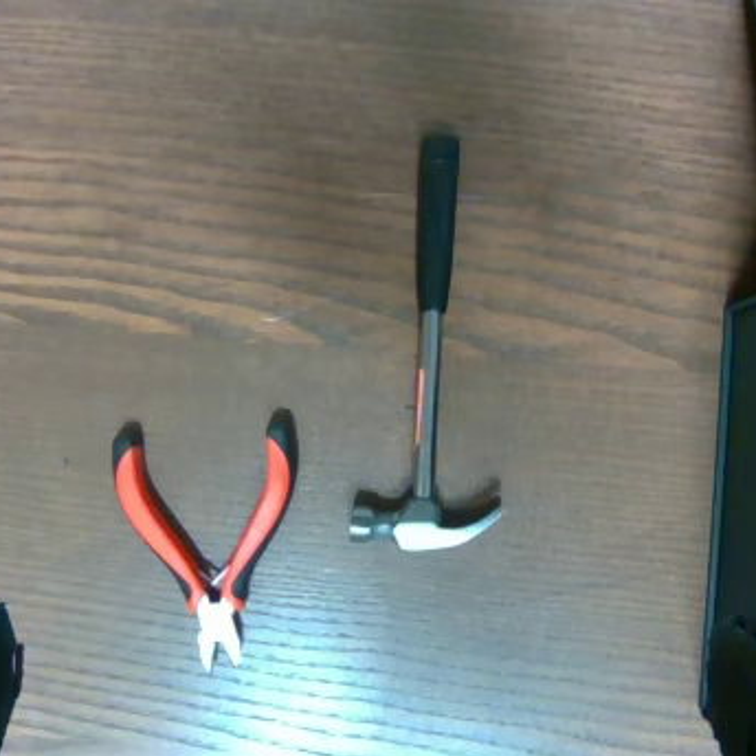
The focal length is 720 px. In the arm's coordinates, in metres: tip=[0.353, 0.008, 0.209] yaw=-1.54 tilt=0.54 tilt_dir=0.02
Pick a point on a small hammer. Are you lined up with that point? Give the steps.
Small hammer: at (427, 526)
Going straight down, the gripper lands at: (358, 516)
Offset right in the image ≈ 0.029 m
Offset up in the image ≈ -0.004 m
Image right, in the arm's axes = (cos(yaw), sin(yaw)) = (cos(-1.54), sin(-1.54)) = (0.031, -1.000)
Image up, in the arm's axes = (-sin(yaw), cos(yaw)) = (1.000, 0.031)
Move = offset right × image right + offset up × image up = 0.029 × (0.031, -1.000) + (-0.004) × (1.000, 0.031) = (-0.003, -0.029) m
Goal = tip + move = (0.353, 0.008) + (-0.003, -0.029) = (0.350, -0.021) m
Distance to move = √((-0.003)² + (-0.029)²) = 0.029 m
Lined up (within 0.02 m)? 0.029 ≥ 0.02, so no
